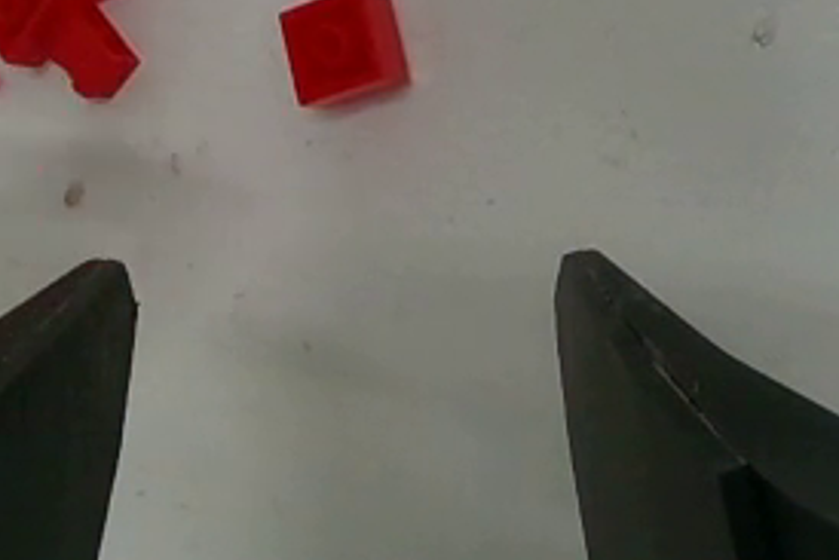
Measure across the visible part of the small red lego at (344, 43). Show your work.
Real span ~ 1.9 cm
Endpoints: (288, 56), (398, 32)
Span in pixels = sqrt((398 - 288)**2 + (56 - 32)**2) = 113 px
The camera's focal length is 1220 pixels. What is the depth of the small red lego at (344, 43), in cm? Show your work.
Depth = focal length * real span / span in pixels = 1220 * 1.9 / 113 = 20.5 cm
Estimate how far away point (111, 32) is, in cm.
22.6
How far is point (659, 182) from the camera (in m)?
0.179
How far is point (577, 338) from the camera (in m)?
0.134
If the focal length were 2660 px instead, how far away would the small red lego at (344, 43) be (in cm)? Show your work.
Depth = focal length * real span / span in pixels = 2660 * 1.9 / 113 = 44.7 cm
